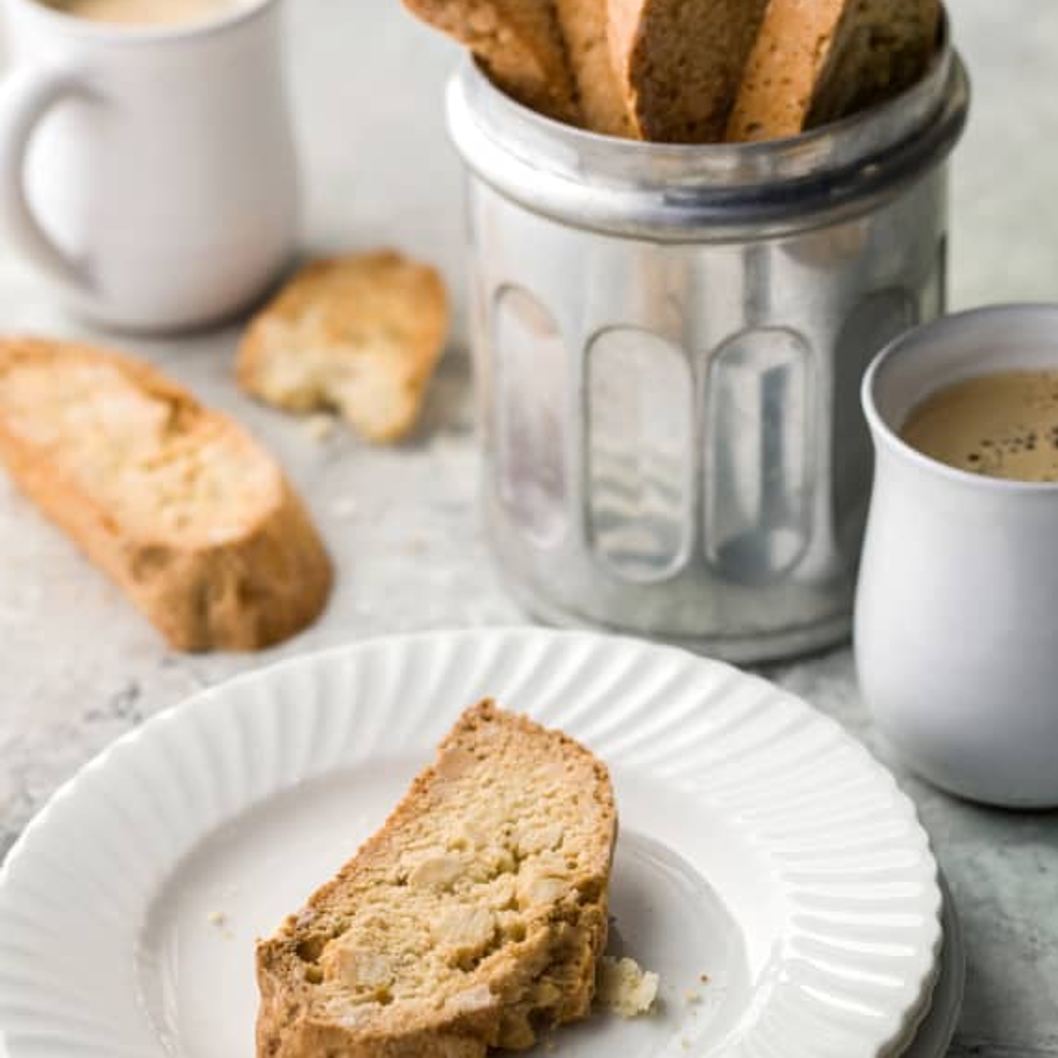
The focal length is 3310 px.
**the depth at the metal tin canister in m? Digits only.**
0.734

**The tin rim: how long in m? Digits only.**
0.103

**What is the longest measurement of the metal tin canister in m? Digits only.**
0.153

**distance from camera to the tin rim in m? Digits only.**
0.706

**Which object, the white ceramic mug at (1051, 577) or the small biscotti piece at (152, 491), has more distance to the camera?**
small biscotti piece

